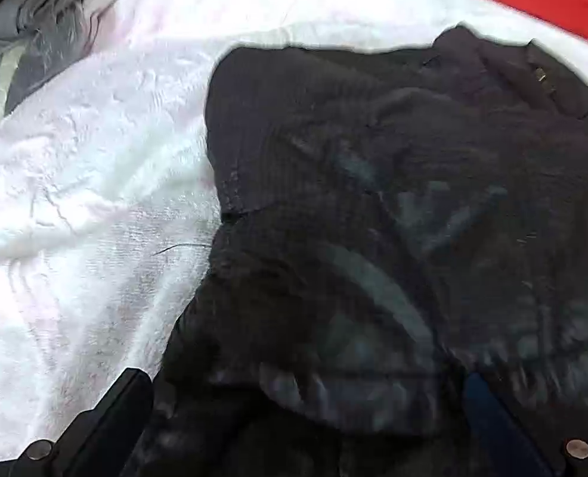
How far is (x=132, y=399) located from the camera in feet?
0.29

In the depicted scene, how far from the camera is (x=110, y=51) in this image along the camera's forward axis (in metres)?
0.35

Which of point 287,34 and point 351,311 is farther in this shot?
point 287,34

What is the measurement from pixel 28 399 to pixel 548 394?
0.711ft

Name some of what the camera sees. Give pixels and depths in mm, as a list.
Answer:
- large black jacket (457, 227): 132 mm
- white bedcover (56, 214): 183 mm

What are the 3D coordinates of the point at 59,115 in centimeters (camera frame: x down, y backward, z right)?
(-11.5, -26.7, -21.1)

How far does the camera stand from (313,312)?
118 mm

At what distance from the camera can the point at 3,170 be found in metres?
0.23

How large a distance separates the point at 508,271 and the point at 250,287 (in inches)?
3.76

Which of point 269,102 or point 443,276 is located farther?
point 269,102

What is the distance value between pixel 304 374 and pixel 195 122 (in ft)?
0.59

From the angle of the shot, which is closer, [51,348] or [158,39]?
[51,348]

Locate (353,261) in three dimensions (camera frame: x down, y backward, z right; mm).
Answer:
(8, -124, 20)

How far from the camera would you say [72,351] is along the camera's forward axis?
0.440ft

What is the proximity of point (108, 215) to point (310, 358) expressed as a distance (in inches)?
5.25

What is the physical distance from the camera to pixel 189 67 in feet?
0.95

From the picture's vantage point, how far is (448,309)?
0.380 feet

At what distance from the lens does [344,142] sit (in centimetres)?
15.1
